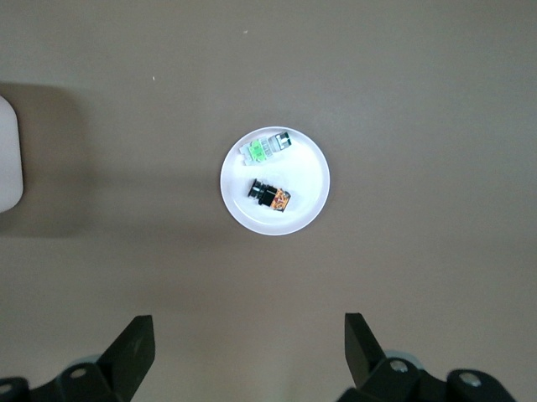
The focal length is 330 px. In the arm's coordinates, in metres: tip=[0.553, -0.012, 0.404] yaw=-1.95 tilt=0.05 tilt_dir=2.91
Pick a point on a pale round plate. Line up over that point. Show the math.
Pale round plate: at (297, 169)
Where the gripper would land: (259, 199)
Error right in the image ~ 0.065 m
Error up in the image ~ 0.047 m
Image right, in the arm's axes = (cos(yaw), sin(yaw)) = (cos(-1.95), sin(-1.95)) = (-0.370, -0.929)
Image up, in the arm's axes = (-sin(yaw), cos(yaw)) = (0.929, -0.370)
Move = error right * image right + error up * image up = 0.065 * (-0.370, -0.929) + 0.047 * (0.929, -0.370) = (0.020, -0.078) m
Goal = tip + move = (0.553, -0.012) + (0.020, -0.078) = (0.573, -0.090) m
Distance to move = sqrt(0.020**2 + (-0.078)**2) = 0.081 m
Lined up before moving (within 0.02 m)? 0.081 >= 0.02, so no
